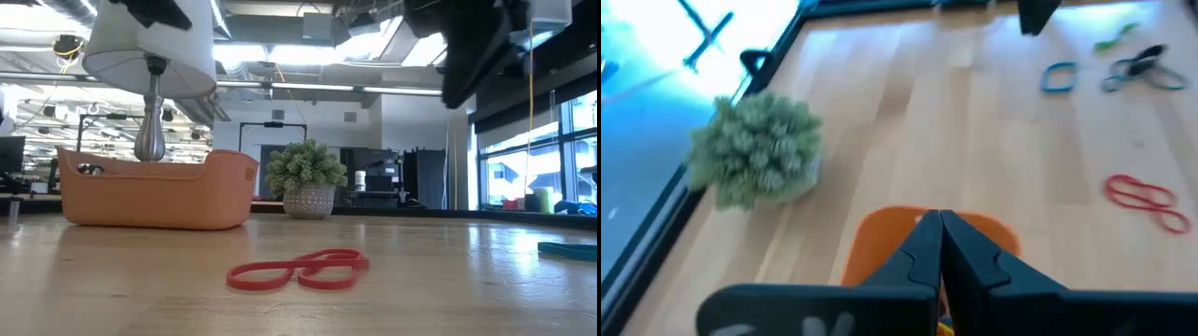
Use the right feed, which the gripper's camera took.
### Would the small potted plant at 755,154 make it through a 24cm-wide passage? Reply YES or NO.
YES

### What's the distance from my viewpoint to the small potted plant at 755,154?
Maybe 31.1cm.

